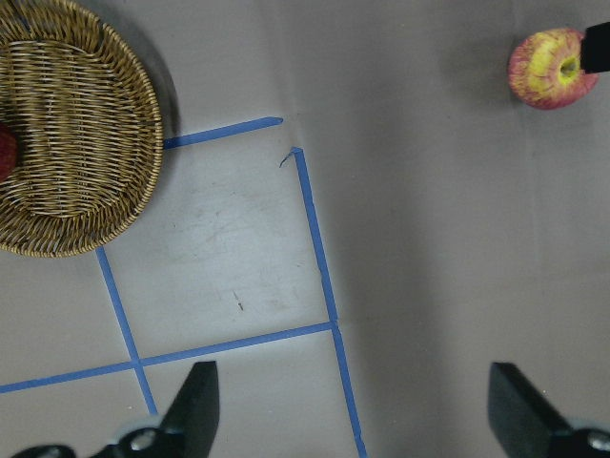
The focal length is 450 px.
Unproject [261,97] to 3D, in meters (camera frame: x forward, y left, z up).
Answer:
(0.451, 0.052, 0.132)

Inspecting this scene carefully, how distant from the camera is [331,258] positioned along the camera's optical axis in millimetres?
496

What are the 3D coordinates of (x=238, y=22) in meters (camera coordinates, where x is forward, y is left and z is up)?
(0.432, 0.072, 0.200)

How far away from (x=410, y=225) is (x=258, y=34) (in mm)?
251

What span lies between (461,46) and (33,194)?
1.527 ft

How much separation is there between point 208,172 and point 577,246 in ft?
1.36

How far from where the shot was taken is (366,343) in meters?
0.52

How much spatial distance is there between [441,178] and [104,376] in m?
0.45

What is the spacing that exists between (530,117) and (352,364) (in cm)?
33.6

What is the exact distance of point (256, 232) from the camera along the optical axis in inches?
19.20

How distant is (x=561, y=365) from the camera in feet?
1.76

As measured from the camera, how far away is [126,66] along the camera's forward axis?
1.379 feet

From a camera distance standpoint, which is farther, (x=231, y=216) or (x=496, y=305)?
(x=496, y=305)

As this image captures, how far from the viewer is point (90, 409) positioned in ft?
1.78

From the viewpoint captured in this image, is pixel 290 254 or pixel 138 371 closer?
pixel 290 254

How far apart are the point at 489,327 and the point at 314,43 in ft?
1.22

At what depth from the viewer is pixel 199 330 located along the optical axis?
0.52 metres

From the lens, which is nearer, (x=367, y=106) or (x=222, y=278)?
(x=367, y=106)

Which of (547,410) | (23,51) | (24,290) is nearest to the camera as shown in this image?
(547,410)

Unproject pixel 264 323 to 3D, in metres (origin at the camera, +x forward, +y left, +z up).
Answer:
(0.515, 0.056, -0.110)

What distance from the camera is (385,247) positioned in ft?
1.62

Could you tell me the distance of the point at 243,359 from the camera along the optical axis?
1.727ft

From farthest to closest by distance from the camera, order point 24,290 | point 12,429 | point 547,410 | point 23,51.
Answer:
point 12,429 > point 24,290 > point 23,51 > point 547,410
